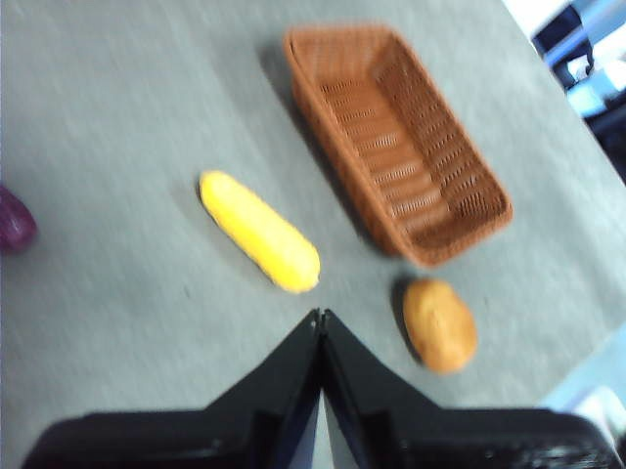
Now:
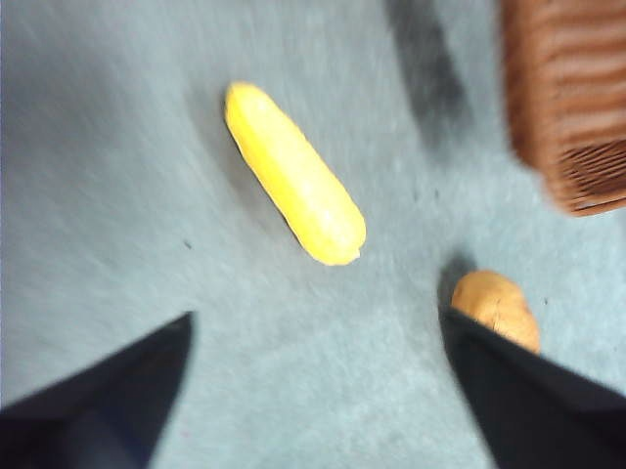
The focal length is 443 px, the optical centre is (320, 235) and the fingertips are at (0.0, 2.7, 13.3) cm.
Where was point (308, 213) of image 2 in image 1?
[273, 253]
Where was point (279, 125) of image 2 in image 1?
[241, 195]
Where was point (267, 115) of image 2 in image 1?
[232, 190]
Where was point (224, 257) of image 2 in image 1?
[216, 298]
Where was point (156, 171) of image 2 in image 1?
[156, 244]
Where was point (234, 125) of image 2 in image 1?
[208, 202]
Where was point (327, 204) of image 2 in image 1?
[285, 244]
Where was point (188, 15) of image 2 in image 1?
[163, 134]
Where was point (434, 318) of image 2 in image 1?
[393, 325]
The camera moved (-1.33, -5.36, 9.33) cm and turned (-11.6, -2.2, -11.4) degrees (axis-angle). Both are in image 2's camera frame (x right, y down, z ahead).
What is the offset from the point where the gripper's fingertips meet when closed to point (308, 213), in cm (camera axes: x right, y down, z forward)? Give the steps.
Same point in image 1: (273, 253)
Lens distortion: small
Corrected for the turn = (273, 253) rotated by (11.6, 2.2, 11.4) degrees = (296, 155)
Shift in y = 155 - 213 = -58 px
Pixels from centre = 155 - 235 = -80 px
Depth = (focal length × move down - pixels from centre × move ahead) / shift = (443 × (-5.36) - (-80) × 9.33) / (-58) = (-2374.48 - (-746.4)) / (-58) = -1628.08 / (-58) = 28.1 cm
Right of the camera = (x - centre x) × depth / focal length = (308 - 320) × 28.1 / 443 = -0.8 cm
Down from the camera = (y - centre y) × depth / focal length = (213 - 235) × 28.1 / 443 = -1.4 cm
Offset = (right, down, depth) - fingertips = (-0.8, -1.4, 28.1) - (0.0, 2.7, 13.3) = (-0.8, -4.1, 14.8) cm
Between the fingers? no
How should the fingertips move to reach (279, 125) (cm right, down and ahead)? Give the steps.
Same point in image 1: (241, 195)
Lens distortion: small
Corrected for the turn = (241, 195) rotated by (11.6, 2.2, 11.4) degrees = (274, 89)
Shift in y = 89 - 125 = -36 px
Pixels from centre = 89 - 235 = -146 px
Depth = (focal length × move down - pixels from centre × move ahead) / shift = (443 × (-5.36) - (-146) × 9.33) / (-36) = (-2374.48 - (-1362.18)) / (-36) = -1012.3 / (-36) = 28.1 cm
Right of the camera = (x - centre x) × depth / focal length = (279 - 320) × 28.1 / 443 = -2.6 cm
Down from the camera = (y - centre y) × depth / focal length = (125 - 235) × 28.1 / 443 = -7.0 cm
Offset = (right, down, depth) - fingertips = (-2.6, -7.0, 28.1) - (0.0, 2.7, 13.3) = (-2.6, -9.7, 14.8) cm
Between the fingers? no
